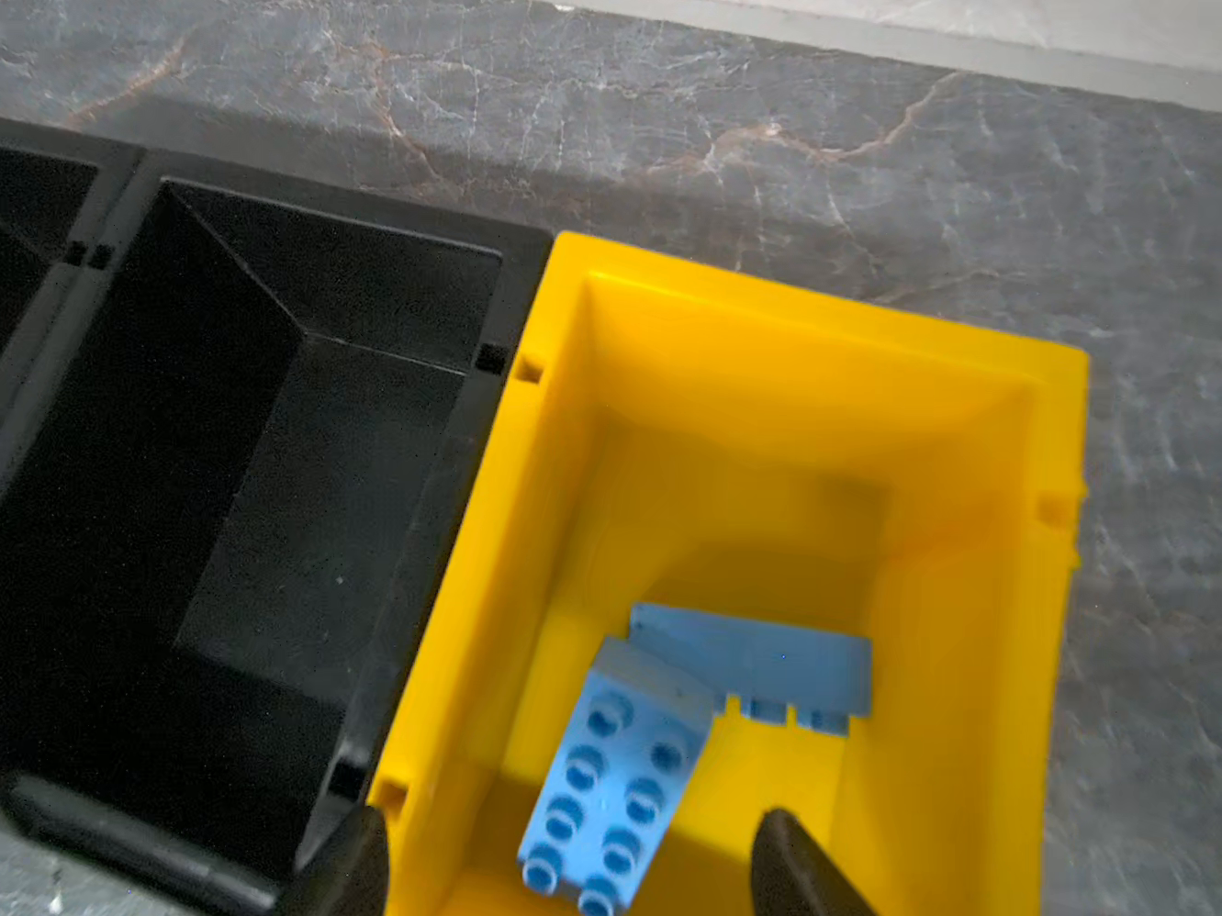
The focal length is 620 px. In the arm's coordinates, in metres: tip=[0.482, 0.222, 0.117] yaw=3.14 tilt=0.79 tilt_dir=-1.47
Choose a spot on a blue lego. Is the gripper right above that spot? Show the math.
Blue lego: pixel (644, 714)
Where the gripper would land: (591, 786)
Gap right in the picture ≈ 0.013 m
Gap up in the picture ≈ 0.015 m
Picture right, in the arm's axes = (cos(yaw), sin(yaw)) = (cos(3.14), sin(3.14)) = (-1.000, 0.002)
Picture up, in the arm's axes = (-sin(yaw), cos(yaw)) = (-0.002, -1.000)
Move = gap right * picture right + gap up * picture up = 0.013 * (-1.000, 0.002) + 0.015 * (-0.002, -1.000) = (-0.013, -0.015) m
Goal = tip + move = (0.482, 0.222) + (-0.013, -0.015) = (0.469, 0.207) m
Length of the move = sqrt((-0.013)^2 + (-0.015)^2) = 0.01985 m
Lined up (within 0.02 m)? 0.01985 < 0.02, so yes
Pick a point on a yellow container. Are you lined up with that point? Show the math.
Yellow container: pixel (760, 450)
Where the gripper would land: (591, 786)
Gap right in the picture ≈ 0.055 m
Gap up in the picture ≈ 0.090 m
Picture right, in the arm's axes = (cos(yaw), sin(yaw)) = (cos(3.14), sin(3.14)) = (-1.000, 0.002)
Picture up, in the arm's axes = (-sin(yaw), cos(yaw)) = (-0.002, -1.000)
Move = gap right * picture right + gap up * picture up = 0.055 * (-1.000, 0.002) + 0.090 * (-0.002, -1.000) = (-0.055, -0.090) m
Goal = tip + move = (0.482, 0.222) + (-0.055, -0.090) = (0.427, 0.132) m
Length of the move = sqrt((-0.055)^2 + (-0.090)^2) = 0.105 m
Lined up (within 0.02 m)? 0.105 >= 0.02, so no
